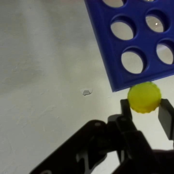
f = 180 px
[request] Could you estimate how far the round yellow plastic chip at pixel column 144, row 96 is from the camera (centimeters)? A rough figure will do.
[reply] The depth is 15 cm.
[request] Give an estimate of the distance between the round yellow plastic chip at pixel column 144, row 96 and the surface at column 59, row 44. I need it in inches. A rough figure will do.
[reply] It comes to 8 in.
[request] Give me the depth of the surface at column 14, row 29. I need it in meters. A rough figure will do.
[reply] Maybe 0.30 m.
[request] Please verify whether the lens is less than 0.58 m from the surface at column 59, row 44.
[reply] Yes.
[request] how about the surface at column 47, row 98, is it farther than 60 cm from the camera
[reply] No.
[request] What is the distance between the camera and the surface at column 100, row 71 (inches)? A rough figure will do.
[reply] Approximately 12 in.
